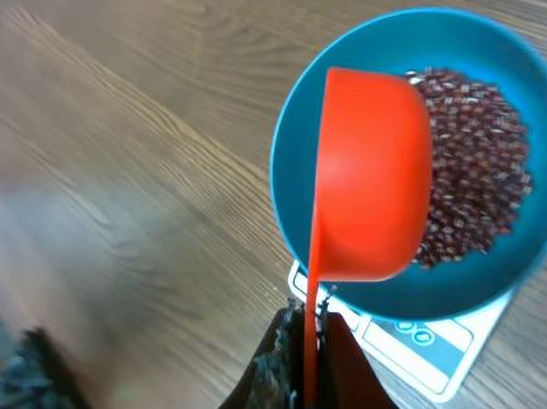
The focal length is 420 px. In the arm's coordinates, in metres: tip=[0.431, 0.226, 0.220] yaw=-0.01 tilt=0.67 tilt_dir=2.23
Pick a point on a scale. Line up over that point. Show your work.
Scale: at (427, 352)
Where the gripper would land: (450, 259)
Error right in the picture: about -0.021 m
Error up in the picture: about -0.068 m
Picture right, in the arm's axes = (cos(yaw), sin(yaw)) = (cos(-0.01), sin(-0.01)) = (1.000, -0.010)
Picture up, in the arm's axes = (-sin(yaw), cos(yaw)) = (0.010, 1.000)
Move = error right * picture right + error up * picture up = -0.021 * (1.000, -0.010) + (-0.068) * (0.010, 1.000) = (-0.022, -0.068) m
Goal = tip + move = (0.431, 0.226) + (-0.022, -0.068) = (0.409, 0.158) m
Length of the move = sqrt((-0.022)^2 + (-0.068)^2) = 0.071 m
Lined up to begin with (within 0.02 m)? 0.071 >= 0.02, so no
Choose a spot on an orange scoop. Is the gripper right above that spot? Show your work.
Orange scoop: at (372, 167)
Where the gripper would land: (450, 259)
Error right in the picture: about 0.012 m (as if seen from straight overhead; perspective puts the point's pixel left of the landing spot)
Error up in the picture: about 0.038 m
Picture right, in the arm's axes = (cos(yaw), sin(yaw)) = (cos(-0.01), sin(-0.01)) = (1.000, -0.010)
Picture up, in the arm's axes = (-sin(yaw), cos(yaw)) = (0.010, 1.000)
Move = error right * picture right + error up * picture up = 0.012 * (1.000, -0.010) + 0.038 * (0.010, 1.000) = (0.012, 0.038) m
Goal = tip + move = (0.431, 0.226) + (0.012, 0.038) = (0.443, 0.264) m
Length of the move = sqrt(0.012^2 + 0.038^2) = 0.040 m
Lined up (within 0.02 m)? 0.040 >= 0.02, so no
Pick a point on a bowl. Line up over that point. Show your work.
Bowl: at (409, 40)
Where the gripper would land: (450, 259)
Error right in the picture: about -0.015 m
Error up in the picture: about 0.130 m
Picture right, in the arm's axes = (cos(yaw), sin(yaw)) = (cos(-0.01), sin(-0.01)) = (1.000, -0.010)
Picture up, in the arm's axes = (-sin(yaw), cos(yaw)) = (0.010, 1.000)
Move = error right * picture right + error up * picture up = -0.015 * (1.000, -0.010) + 0.130 * (0.010, 1.000) = (-0.014, 0.130) m
Goal = tip + move = (0.431, 0.226) + (-0.014, 0.130) = (0.417, 0.356) m
Length of the move = sqrt((-0.014)^2 + 0.130^2) = 0.131 m
Lined up to begin with (within 0.02 m)? 0.131 >= 0.02, so no
